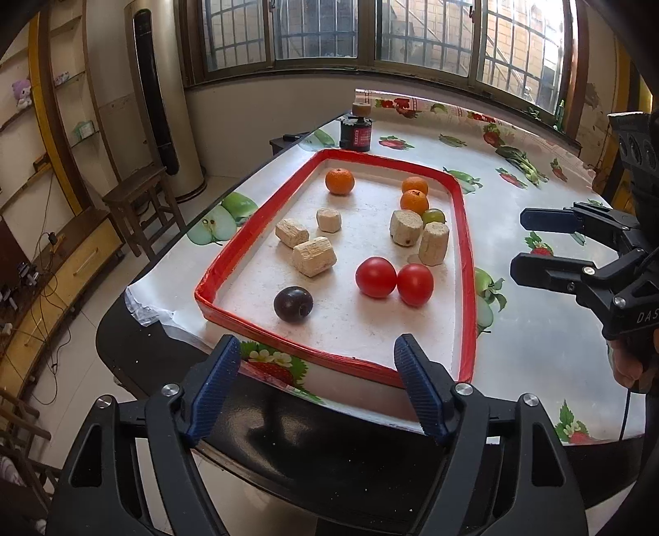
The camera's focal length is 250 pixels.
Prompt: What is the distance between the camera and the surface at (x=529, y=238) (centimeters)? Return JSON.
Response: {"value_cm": 26.3}

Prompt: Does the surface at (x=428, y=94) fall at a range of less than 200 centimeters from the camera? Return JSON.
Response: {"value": true}

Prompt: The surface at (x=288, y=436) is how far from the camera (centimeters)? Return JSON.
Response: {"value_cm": 13.1}

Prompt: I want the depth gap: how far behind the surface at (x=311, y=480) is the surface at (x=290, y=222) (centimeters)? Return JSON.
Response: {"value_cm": 12.8}

